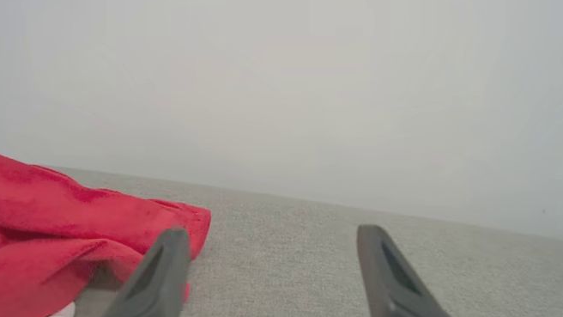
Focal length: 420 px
Q1. What's the depth of the point at [335, 29] in this frame?
A) 0.556 m
B) 1.036 m
C) 1.929 m
A1. A

Q2. Less than 0.3 m from the camera: is that where the point at [222, 183] is?
A) Yes
B) No
A2. B

Q3. Check whether the distance from the camera to the point at [516, 57] is below 0.8 m.
A) No
B) Yes
A3. B

Q4. The point at [500, 17] and the point at [152, 192]: which is further from the camera?
A) the point at [152, 192]
B) the point at [500, 17]
A4. B

Q5. Checking: how far is the point at [139, 52] from my camera right now?
A) 0.288 m
B) 0.551 m
C) 0.150 m
A5. B

Q6. How far are the point at [500, 17] and the point at [152, 192] from each other?
A) 0.501 m
B) 0.937 m
A6. A

Q7. From where this photo was taken, how far away is the point at [232, 47]?
A) 0.557 m
B) 0.277 m
C) 0.137 m
A7. A

